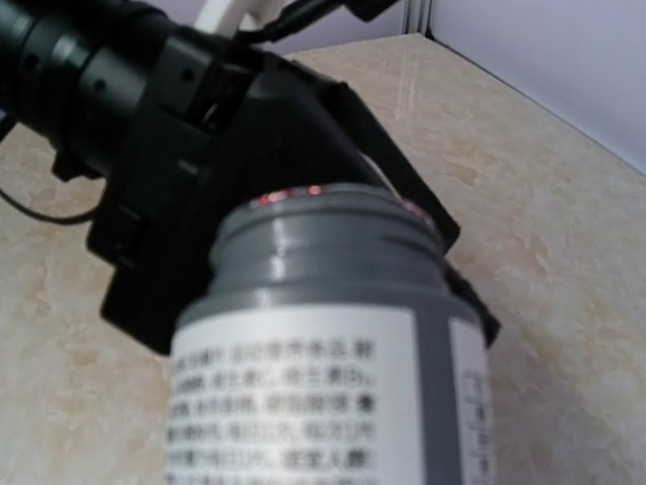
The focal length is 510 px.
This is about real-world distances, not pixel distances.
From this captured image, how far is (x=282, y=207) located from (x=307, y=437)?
0.034 meters

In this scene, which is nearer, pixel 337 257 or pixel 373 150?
pixel 337 257

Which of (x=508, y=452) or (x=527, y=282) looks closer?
(x=508, y=452)

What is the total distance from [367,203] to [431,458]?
37mm

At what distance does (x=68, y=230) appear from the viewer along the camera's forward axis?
1.375ft

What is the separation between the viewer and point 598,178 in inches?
19.48

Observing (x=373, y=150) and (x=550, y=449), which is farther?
(x=550, y=449)

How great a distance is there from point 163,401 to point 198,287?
0.233 metres

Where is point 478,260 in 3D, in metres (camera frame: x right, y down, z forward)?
(0.130, 0.014, 0.404)

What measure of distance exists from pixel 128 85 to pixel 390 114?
1.531 ft

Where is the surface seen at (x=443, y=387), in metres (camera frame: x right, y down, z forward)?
(0.016, 0.018, 0.062)

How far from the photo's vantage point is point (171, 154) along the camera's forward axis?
0.370ft

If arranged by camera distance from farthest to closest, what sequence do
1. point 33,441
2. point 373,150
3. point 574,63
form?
1. point 574,63
2. point 33,441
3. point 373,150

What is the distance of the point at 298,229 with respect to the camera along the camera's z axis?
0.241ft

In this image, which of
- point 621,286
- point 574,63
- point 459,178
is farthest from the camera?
point 574,63

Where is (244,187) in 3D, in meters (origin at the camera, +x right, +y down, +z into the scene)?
(-0.014, -0.011, 0.097)

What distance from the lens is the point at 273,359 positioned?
0.060 metres

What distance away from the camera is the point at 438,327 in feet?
0.213

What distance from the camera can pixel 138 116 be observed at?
112 millimetres

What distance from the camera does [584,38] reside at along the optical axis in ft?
1.791

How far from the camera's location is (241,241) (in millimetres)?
79

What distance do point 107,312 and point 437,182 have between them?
409 millimetres

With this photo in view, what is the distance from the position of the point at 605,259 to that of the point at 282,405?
43.1cm
